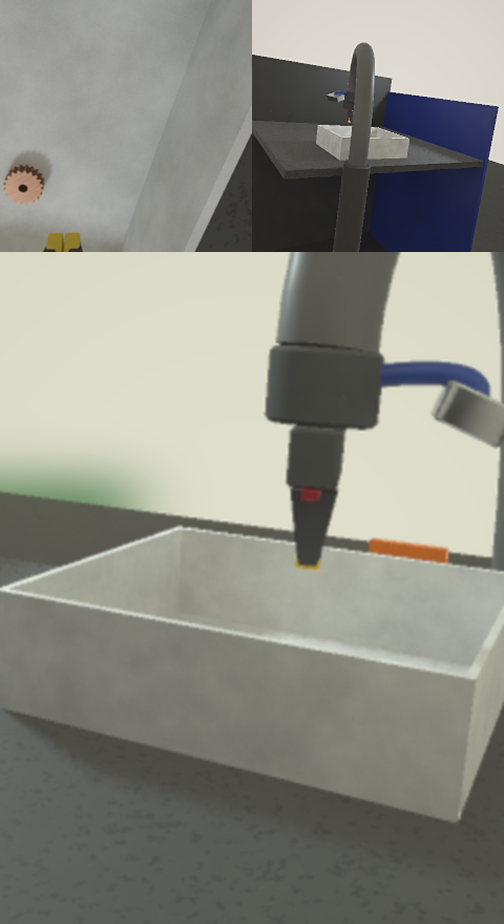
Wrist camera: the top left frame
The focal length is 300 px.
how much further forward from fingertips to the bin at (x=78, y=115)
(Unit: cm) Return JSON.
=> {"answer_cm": 11.0}
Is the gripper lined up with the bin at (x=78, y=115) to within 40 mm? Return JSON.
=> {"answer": true}
